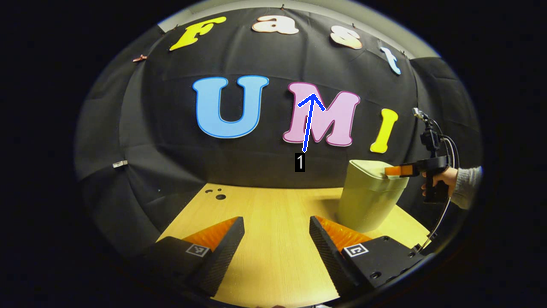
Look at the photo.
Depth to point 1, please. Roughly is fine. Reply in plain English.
I'd estimate 51 cm.
